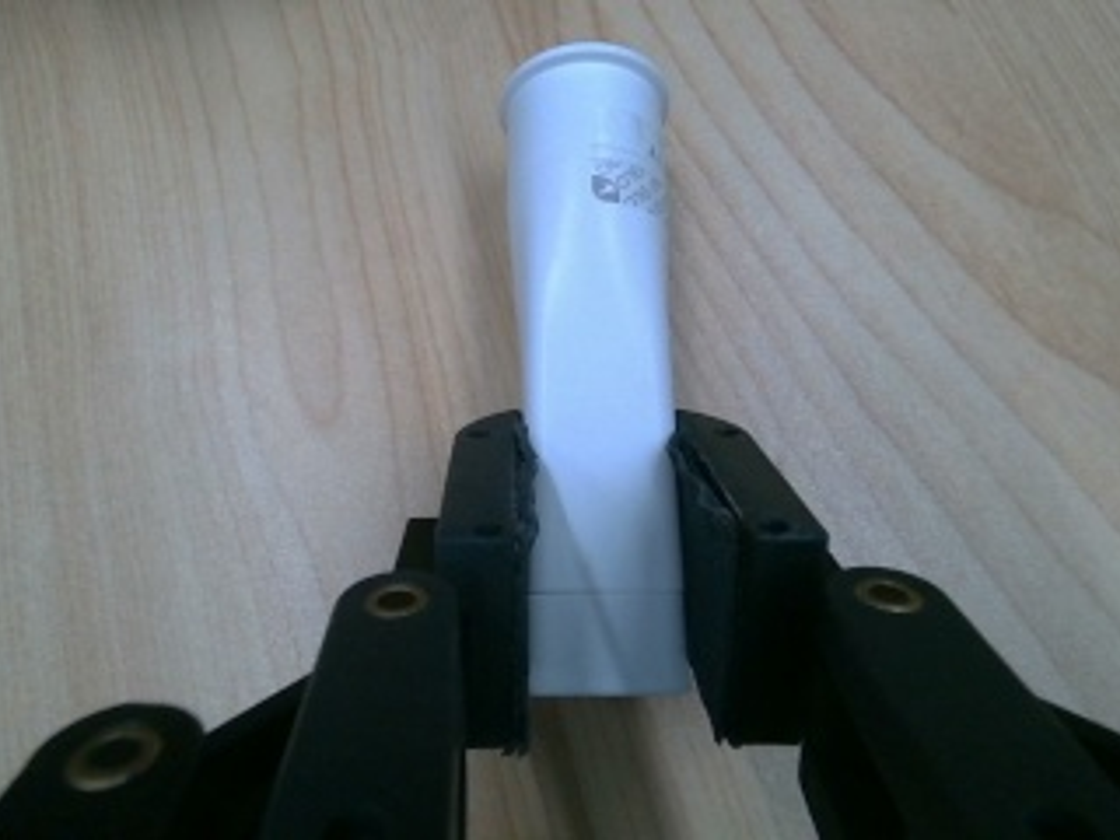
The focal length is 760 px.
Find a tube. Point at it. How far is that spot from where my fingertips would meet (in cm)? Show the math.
Where the fingertips would meet: pixel (590, 464), depth ≈ 11.2 cm
Tube: pixel (596, 330), depth ≈ 8.3 cm
Forward = object depth − fingertip depth = 8.3 − 11.2 = -2.9 cm
Right of the fingertips ≈ -0.2 cm
Down from the fingertips ≈ -1.6 cm
Distance = √(forward² + right² + down²) = √((-2.9)² + (-0.2)² + (-1.6)²) = 3.3 cm
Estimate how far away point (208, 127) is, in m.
0.14
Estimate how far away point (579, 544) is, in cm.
7.7
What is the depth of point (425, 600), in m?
0.06
